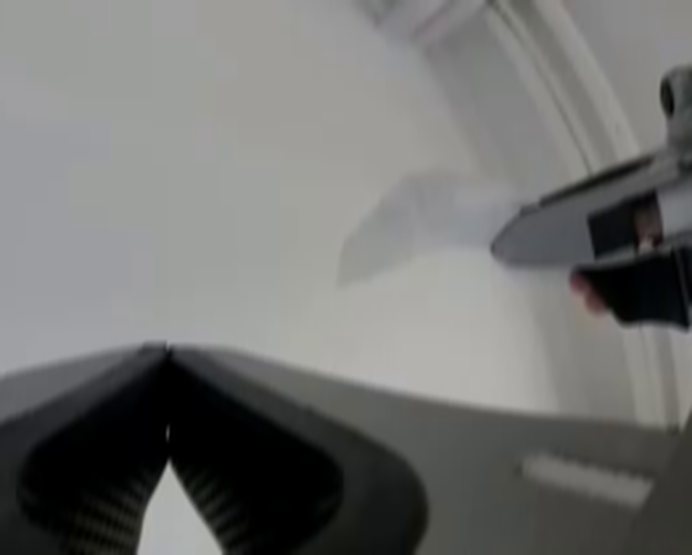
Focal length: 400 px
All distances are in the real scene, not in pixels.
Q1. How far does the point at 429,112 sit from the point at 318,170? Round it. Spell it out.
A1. Sixty-nine centimetres.

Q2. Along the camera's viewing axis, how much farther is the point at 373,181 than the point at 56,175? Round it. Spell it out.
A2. Fifty-nine centimetres.

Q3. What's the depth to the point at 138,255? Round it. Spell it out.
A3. Sixty-two centimetres.

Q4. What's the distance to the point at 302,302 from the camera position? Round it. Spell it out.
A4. Eighty-five centimetres.

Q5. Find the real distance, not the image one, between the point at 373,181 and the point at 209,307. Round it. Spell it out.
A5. Sixty centimetres.

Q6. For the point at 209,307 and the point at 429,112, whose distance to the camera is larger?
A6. The point at 429,112.

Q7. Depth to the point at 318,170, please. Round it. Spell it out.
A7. Ninety-seven centimetres.

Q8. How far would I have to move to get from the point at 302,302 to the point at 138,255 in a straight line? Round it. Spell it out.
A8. Thirty-five centimetres.

